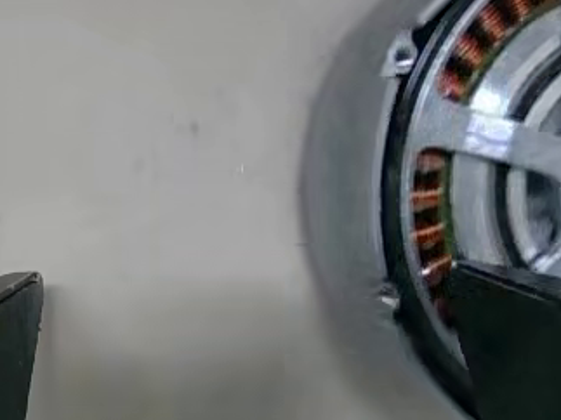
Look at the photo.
<question>camera to the point at <310, 335> distance pls
(Unit: m) Number only.</question>
<answer>0.124</answer>
<question>So how far away from us is the point at <162, 84> in this picture (m)? Number only.</question>
<answer>0.115</answer>
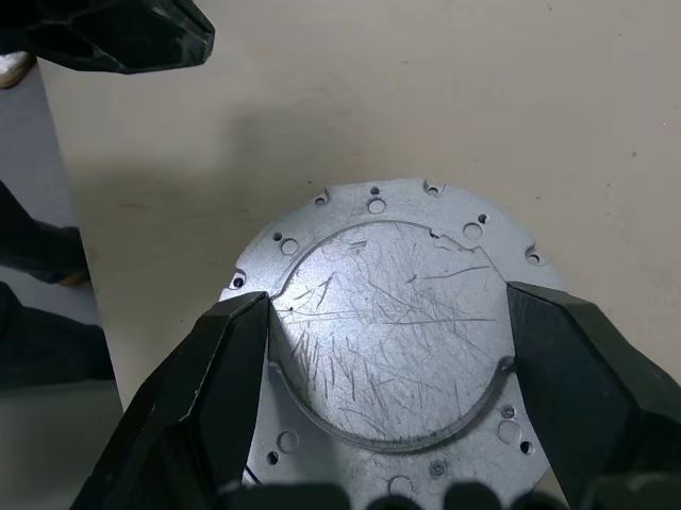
<question>camera to the point at <244, 98> distance pls
(Unit: m) Number only.</question>
<answer>0.179</answer>
<question>So how far away from us is the point at <118, 66> in this picture (m)? Number only.</question>
<answer>0.094</answer>
